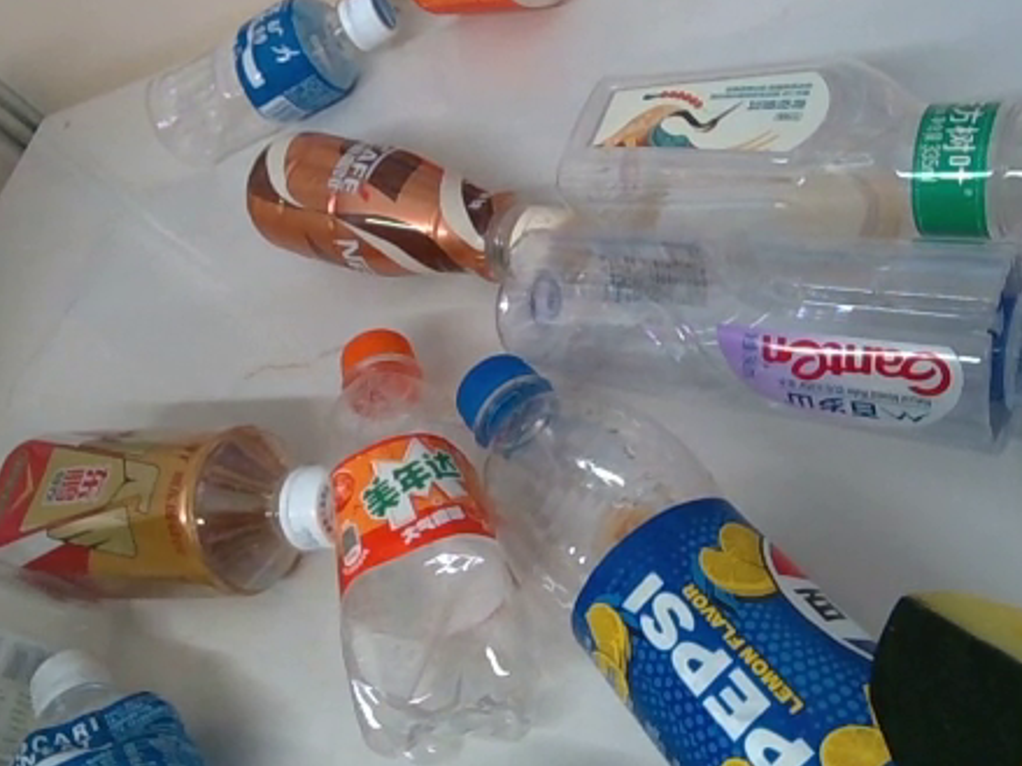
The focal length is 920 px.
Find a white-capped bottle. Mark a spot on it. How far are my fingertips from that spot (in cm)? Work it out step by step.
Where the fingertips would meet: pixel (427, 632), depth ≈ 9.4 cm
White-capped bottle: pixel (292, 61), depth ≈ 51.2 cm
Ahead = object depth − fingertip depth = 51.2 − 9.4 = 41.8 cm
Right of the fingertips ≈ -7.0 cm
Down from the fingertips ≈ -17.0 cm
Total distance = √(ahead² + right² + down²) = √(41.8² + (-7.0)² + (-17.0)²) = 45.7 cm
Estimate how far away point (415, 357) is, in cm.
39.8
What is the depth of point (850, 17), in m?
0.365
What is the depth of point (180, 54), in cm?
73.5
